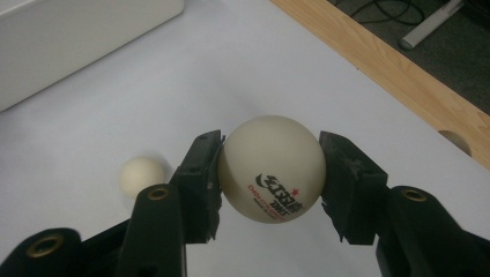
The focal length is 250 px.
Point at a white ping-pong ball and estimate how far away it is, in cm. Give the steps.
Pixel: (141, 174)
Edge pixels: (119, 186), (158, 164)
Size in the image = sqrt((158 - 119)^2 + (186 - 164)^2) = 45 px
Real size: about 3.8 cm
Distance = focal length * real size / size in the image = 250 * 3.8 / 45 = 21.1 cm
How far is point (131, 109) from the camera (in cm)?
28.6
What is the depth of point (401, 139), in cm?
29.8
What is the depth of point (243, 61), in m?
0.326
